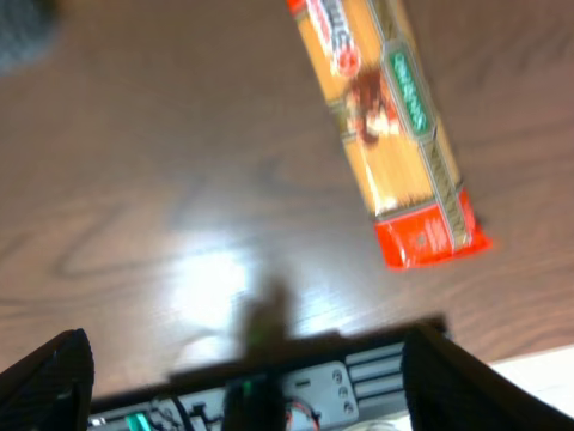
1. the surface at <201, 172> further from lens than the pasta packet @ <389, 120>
Yes
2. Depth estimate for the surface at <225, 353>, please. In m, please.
0.409 meters
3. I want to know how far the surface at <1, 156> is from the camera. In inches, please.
14.2 inches
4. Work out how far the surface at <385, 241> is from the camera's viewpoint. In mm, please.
351 millimeters
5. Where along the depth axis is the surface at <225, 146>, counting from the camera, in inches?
13.9 inches
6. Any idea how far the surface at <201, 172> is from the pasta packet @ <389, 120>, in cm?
17.2 centimeters
